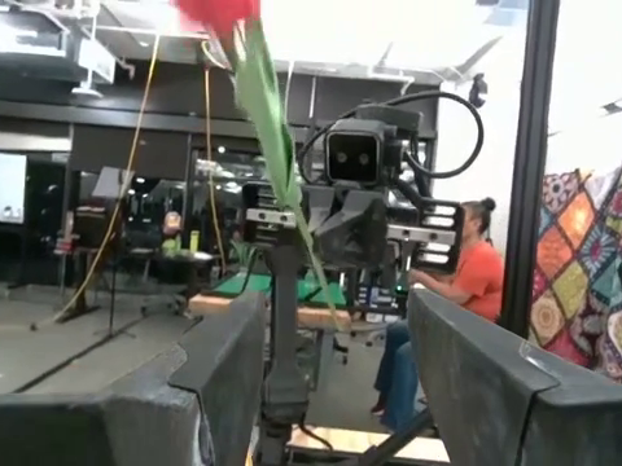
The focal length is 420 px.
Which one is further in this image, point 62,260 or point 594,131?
point 62,260

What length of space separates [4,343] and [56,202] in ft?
6.574

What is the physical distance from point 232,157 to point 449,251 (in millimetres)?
4726

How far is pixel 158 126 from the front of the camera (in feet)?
15.775

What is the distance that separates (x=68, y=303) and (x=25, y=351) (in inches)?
42.19

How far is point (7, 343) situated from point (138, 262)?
153.5 centimetres

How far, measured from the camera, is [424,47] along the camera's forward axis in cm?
440.9

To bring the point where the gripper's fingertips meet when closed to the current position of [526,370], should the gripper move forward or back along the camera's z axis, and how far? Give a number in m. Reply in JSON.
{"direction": "back", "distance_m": 0.044}

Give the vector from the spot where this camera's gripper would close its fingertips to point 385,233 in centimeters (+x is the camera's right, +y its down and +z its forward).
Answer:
(5.1, -2.0, 21.8)

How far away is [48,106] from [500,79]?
4.933 m

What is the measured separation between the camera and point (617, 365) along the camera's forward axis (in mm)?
2373

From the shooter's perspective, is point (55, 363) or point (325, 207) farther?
point (55, 363)

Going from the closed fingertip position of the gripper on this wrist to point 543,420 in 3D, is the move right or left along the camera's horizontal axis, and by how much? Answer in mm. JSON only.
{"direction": "right", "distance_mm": 25}

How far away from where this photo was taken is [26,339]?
3451 mm

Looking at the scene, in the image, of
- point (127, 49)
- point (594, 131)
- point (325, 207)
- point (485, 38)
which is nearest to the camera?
point (325, 207)

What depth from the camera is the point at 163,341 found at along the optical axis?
3826 millimetres

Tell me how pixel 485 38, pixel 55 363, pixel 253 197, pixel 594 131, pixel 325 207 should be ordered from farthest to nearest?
pixel 485 38 > pixel 594 131 > pixel 55 363 > pixel 253 197 > pixel 325 207

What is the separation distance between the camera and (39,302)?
456.5cm

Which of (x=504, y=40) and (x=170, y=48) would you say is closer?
(x=504, y=40)

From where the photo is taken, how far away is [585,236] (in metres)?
2.698

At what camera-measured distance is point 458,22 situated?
12.707ft

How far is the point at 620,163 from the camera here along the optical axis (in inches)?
96.78

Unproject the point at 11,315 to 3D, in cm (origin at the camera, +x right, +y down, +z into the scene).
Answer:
(-296.7, 81.3, 401.0)

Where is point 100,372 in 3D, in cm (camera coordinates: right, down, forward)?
(-153.9, 101.6, 298.7)

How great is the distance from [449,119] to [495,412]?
215.30 inches

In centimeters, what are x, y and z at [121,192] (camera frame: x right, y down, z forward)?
(-201.3, -43.2, 437.1)

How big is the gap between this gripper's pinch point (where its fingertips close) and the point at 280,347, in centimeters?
59.3
